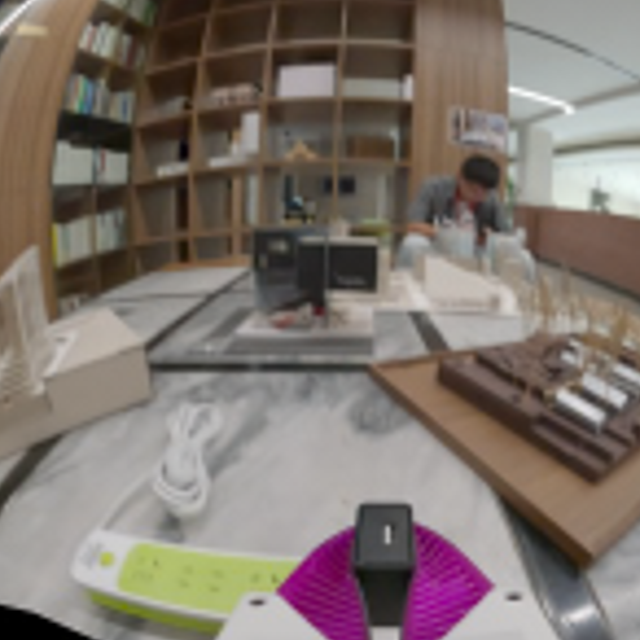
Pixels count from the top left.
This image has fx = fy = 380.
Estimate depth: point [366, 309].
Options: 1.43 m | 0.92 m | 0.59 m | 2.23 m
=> 0.92 m
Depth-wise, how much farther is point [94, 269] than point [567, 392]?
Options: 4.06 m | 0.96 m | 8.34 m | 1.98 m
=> 1.98 m
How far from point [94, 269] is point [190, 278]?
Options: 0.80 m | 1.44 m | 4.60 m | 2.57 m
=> 1.44 m
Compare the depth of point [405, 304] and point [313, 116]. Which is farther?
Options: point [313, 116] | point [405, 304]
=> point [313, 116]
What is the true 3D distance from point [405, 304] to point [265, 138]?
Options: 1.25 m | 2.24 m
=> 2.24 m
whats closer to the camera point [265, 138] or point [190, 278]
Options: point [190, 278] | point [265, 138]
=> point [190, 278]
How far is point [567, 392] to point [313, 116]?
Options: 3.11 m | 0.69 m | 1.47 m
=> 3.11 m
